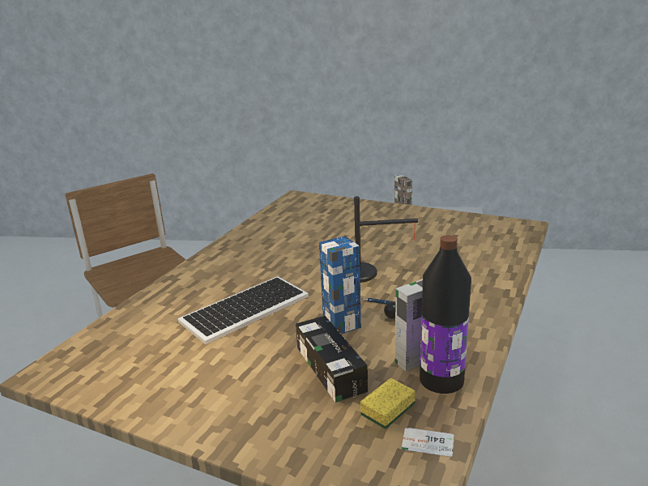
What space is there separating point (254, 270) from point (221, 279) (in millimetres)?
98

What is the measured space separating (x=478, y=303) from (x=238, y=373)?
608 mm

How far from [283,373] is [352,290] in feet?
0.786

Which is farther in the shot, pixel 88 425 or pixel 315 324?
pixel 315 324

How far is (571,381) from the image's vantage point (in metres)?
2.578

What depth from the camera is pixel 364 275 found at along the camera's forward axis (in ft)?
5.060

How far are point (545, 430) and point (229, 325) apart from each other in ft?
5.158

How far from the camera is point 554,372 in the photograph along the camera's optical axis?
8.660 ft

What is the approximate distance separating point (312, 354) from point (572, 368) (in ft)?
6.268

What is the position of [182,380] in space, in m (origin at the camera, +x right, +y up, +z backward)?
(-0.292, -0.284, -1.193)

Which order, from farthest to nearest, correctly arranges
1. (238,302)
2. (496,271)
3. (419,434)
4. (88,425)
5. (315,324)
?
(496,271) → (238,302) → (315,324) → (88,425) → (419,434)

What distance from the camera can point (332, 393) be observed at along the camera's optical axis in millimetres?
1113

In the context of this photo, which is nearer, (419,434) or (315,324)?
(419,434)

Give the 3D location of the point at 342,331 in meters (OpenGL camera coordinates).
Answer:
(0.042, -0.203, -1.318)

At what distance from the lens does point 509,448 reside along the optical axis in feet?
7.329

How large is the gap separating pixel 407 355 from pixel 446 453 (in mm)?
234

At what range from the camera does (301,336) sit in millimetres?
1227

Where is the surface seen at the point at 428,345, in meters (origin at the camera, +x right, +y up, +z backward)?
(0.197, -0.194, -1.093)

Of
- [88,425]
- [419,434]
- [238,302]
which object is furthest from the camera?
[238,302]

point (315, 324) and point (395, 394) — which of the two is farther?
point (315, 324)

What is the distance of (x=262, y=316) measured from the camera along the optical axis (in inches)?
54.79

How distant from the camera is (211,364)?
4.067ft

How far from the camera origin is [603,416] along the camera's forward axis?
2367 mm
